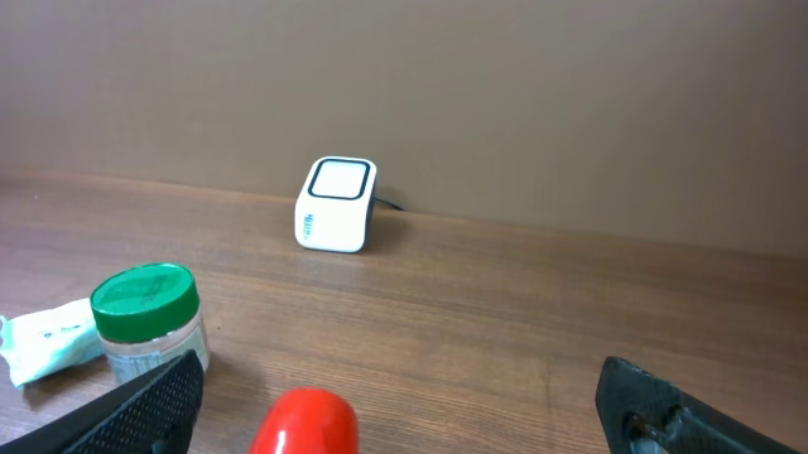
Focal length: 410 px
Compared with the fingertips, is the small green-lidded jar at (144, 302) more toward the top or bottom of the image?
The small green-lidded jar at (144, 302) is nearer the top of the image than the fingertips.
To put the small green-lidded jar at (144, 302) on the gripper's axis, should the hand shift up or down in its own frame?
It's down.
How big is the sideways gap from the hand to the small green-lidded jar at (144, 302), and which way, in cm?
About 17.4cm left, I think.
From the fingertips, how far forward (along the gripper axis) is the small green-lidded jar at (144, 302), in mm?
156mm more.
